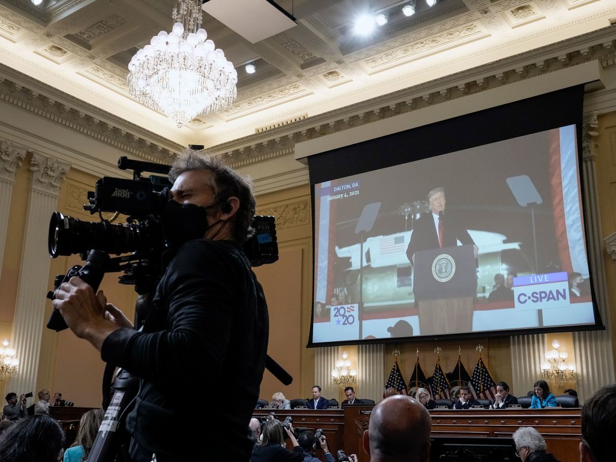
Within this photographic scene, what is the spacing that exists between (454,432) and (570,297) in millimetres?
2904

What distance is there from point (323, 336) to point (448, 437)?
23.9 ft

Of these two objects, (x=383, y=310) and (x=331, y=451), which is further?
(x=383, y=310)

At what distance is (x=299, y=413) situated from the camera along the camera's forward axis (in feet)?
28.9

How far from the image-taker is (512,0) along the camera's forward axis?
395 inches

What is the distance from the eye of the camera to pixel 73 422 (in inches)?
368

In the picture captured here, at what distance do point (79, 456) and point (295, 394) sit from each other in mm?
8400

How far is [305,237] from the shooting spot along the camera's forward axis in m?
12.5

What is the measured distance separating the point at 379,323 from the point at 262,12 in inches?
205

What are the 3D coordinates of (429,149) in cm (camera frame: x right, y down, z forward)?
(206, -138, 1094)

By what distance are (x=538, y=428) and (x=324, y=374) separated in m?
5.07

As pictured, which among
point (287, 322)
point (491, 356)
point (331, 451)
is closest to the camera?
point (331, 451)

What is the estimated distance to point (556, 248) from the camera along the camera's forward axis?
918 centimetres

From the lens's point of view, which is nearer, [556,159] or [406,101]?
[556,159]

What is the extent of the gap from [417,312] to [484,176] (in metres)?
2.40

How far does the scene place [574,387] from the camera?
9.02 metres

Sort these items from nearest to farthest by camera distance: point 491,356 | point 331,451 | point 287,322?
point 331,451
point 491,356
point 287,322

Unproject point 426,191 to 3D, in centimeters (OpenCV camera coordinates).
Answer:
(197, -66, 1072)

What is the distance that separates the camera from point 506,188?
32.5 feet

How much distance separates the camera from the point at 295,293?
487 inches

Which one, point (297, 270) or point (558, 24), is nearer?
point (558, 24)

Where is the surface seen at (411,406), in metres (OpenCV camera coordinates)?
(0.24, 0.40, 1.49)

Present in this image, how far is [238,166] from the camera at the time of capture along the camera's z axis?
13.9 meters
